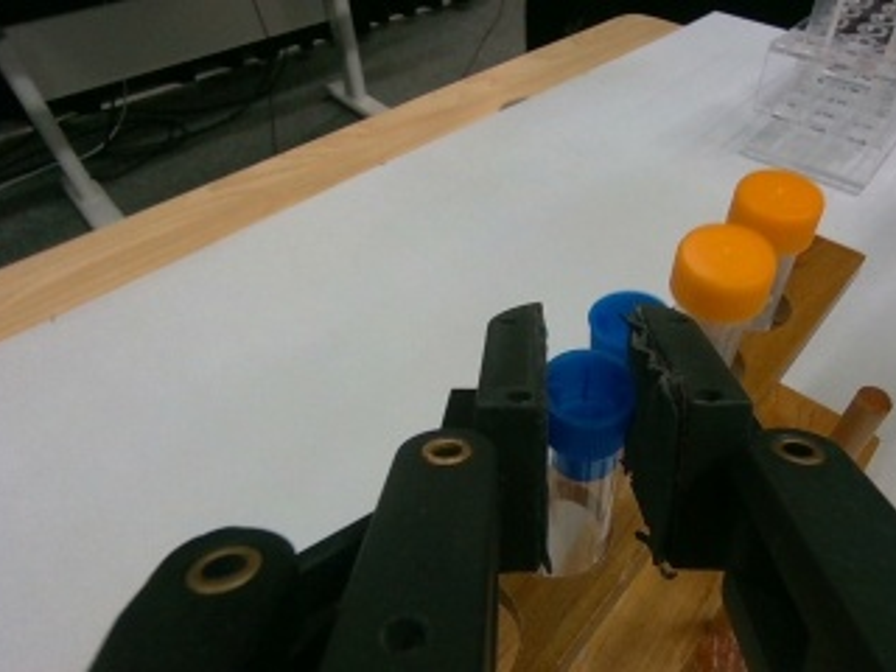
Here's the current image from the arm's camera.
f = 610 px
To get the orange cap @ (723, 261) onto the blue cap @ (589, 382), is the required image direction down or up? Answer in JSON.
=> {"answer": "down"}
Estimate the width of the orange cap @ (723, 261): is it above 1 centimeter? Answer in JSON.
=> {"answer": true}
